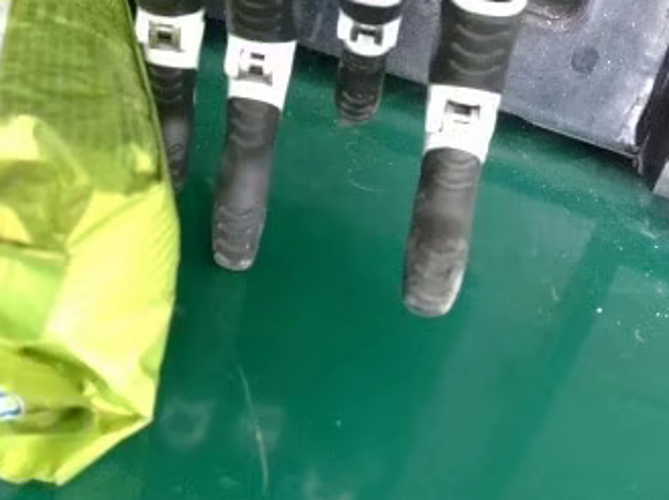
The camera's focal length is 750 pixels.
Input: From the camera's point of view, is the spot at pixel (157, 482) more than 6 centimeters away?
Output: Yes.
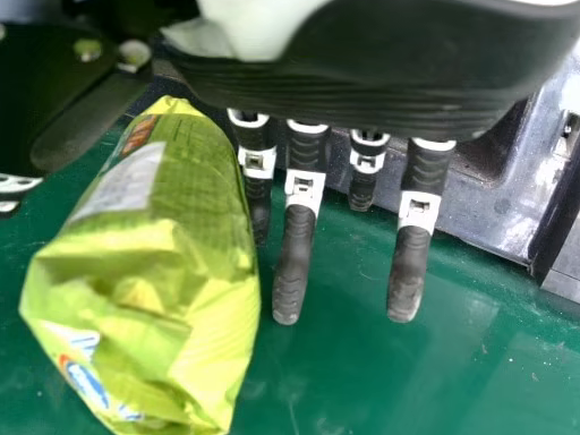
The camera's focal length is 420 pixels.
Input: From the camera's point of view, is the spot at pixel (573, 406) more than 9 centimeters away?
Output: Yes.
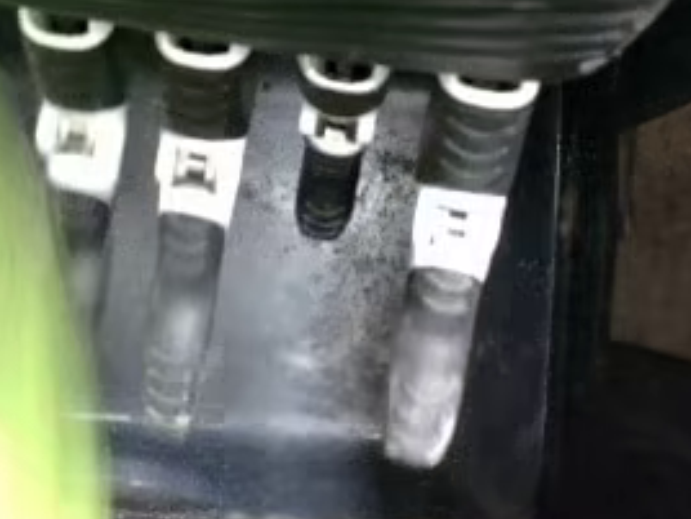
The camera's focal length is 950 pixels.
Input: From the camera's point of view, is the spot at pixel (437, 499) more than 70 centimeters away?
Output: No.
